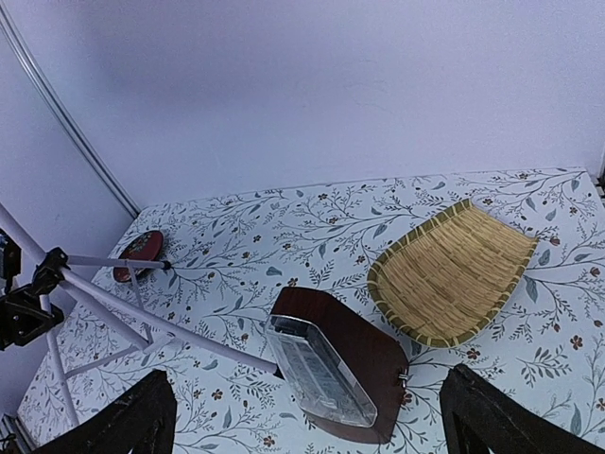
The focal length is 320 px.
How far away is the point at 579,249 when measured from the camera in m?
0.32

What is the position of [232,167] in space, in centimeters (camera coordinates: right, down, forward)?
(-15.5, -12.4, 67.8)

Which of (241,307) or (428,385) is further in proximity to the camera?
(241,307)

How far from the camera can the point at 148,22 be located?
18.16 inches

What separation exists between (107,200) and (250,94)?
617mm

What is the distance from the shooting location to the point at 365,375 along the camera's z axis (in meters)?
0.23

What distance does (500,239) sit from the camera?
14.39 inches

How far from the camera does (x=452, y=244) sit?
40.1 cm

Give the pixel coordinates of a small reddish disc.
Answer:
(139,255)

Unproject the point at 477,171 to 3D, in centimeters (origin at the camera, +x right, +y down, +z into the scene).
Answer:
(30.1, -9.3, 49.7)

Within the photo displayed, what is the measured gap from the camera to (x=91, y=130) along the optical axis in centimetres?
72.3

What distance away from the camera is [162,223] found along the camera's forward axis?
2.580 ft

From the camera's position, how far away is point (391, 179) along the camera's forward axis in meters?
0.57

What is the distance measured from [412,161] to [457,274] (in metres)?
0.23

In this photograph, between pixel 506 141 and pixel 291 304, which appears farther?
pixel 506 141

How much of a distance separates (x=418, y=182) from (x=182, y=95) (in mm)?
476

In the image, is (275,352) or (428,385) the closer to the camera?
(275,352)

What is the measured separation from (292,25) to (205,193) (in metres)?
0.47
